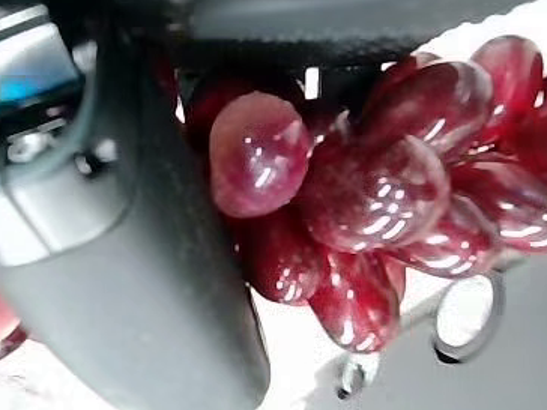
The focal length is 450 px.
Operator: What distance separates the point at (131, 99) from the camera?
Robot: 60 millimeters.
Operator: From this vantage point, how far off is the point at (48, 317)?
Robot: 64 millimeters.
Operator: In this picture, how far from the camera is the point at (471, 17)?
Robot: 66 millimeters.
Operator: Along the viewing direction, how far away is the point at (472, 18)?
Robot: 67 millimeters.
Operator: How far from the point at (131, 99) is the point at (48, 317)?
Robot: 35 millimeters.
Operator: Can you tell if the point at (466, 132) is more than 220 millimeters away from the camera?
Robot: No.
